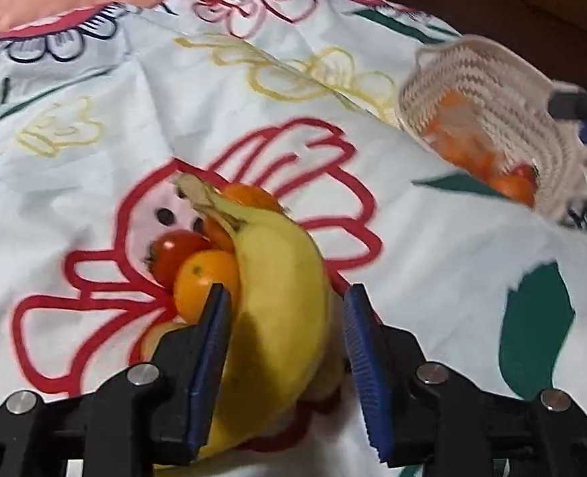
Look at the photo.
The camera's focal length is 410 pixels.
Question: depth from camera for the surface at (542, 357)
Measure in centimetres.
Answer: Estimated at 14 centimetres.

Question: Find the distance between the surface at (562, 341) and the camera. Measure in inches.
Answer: Roughly 5 inches from the viewpoint.

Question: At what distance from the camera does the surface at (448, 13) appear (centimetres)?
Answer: 179 centimetres from the camera.

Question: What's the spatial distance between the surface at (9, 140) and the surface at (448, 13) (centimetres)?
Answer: Approximately 214 centimetres.

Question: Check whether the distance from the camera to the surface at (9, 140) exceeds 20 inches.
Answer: no

